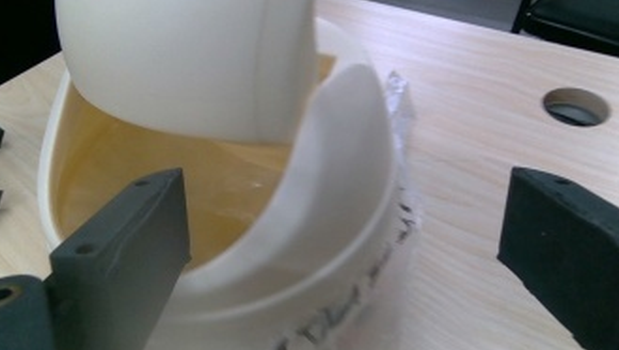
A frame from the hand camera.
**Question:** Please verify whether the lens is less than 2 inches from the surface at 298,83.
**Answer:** No.

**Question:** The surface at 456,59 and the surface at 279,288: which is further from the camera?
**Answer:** The surface at 456,59.

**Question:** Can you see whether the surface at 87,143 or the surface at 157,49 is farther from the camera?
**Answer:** The surface at 87,143.

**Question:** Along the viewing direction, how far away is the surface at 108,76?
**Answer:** 4.3 inches.

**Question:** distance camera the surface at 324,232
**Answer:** 4.6 inches.

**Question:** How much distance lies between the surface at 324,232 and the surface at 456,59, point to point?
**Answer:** 13.4 inches.

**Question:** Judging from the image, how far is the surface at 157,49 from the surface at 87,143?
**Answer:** 3.8 inches.

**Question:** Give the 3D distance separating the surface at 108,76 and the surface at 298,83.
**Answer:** 2.0 inches.

